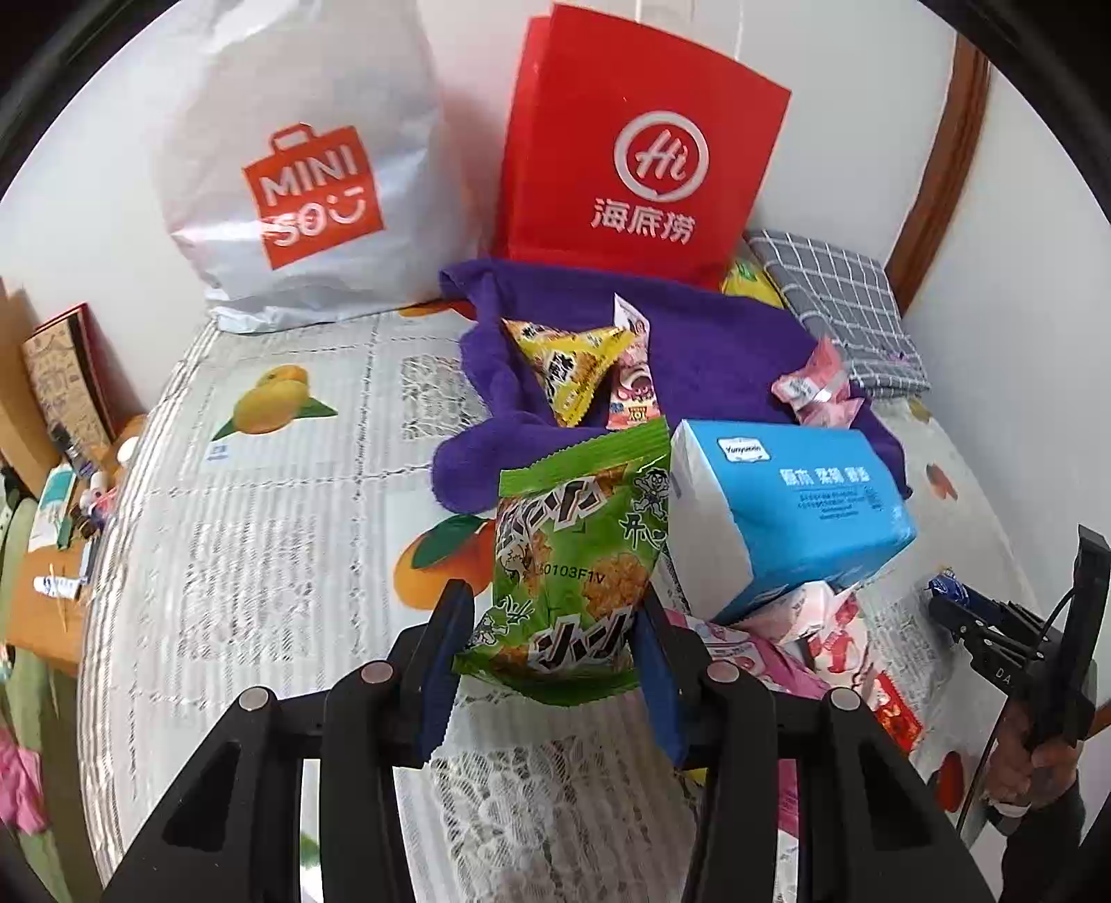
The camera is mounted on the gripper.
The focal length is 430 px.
Which object, the red paper bag near (642, 139) or the blue tissue pack near (769, 506), has more distance to the camera? the red paper bag
how long is the thing, the green snack bag near (584, 515) roughly 7.2 cm
What depth does the camera see the white Miniso bag near (306, 174) at? roughly 19.3 cm
From the camera, how far is the purple towel near (715, 352)? roughly 35.2 cm
